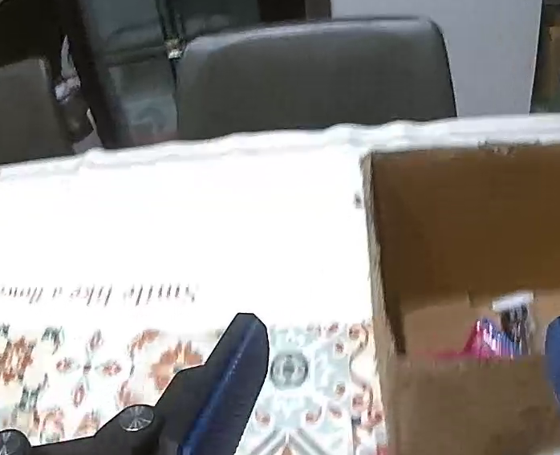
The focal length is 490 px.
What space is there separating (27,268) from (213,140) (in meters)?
0.296

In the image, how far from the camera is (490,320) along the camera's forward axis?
33.4 centimetres

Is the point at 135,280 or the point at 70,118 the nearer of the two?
the point at 135,280

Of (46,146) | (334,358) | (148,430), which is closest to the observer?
(148,430)

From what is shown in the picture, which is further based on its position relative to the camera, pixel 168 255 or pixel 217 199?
pixel 217 199

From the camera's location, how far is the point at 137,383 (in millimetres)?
377

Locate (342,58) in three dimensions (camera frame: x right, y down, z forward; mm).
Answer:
(75, -217, 604)

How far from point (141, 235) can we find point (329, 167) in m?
0.219

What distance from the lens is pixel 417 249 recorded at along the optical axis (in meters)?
0.330

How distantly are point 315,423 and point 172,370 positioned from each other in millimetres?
125

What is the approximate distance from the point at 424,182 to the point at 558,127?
1.195 ft

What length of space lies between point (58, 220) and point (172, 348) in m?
0.266

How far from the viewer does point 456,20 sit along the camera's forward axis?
3.903ft

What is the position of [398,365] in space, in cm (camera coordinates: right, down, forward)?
(4.4, 5.4, 18.3)

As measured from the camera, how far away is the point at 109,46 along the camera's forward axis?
1.470 metres

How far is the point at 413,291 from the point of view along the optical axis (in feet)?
1.185

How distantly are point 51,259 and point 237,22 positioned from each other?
1.079 m

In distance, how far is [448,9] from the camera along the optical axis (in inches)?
46.12

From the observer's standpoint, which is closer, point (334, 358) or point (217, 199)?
point (334, 358)

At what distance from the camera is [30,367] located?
1.326 feet

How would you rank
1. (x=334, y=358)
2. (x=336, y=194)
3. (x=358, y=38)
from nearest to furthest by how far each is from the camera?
(x=334, y=358), (x=336, y=194), (x=358, y=38)

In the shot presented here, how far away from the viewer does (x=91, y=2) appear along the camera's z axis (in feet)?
4.460

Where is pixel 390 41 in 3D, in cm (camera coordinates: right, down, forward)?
(13.4, -23.8, 58.8)
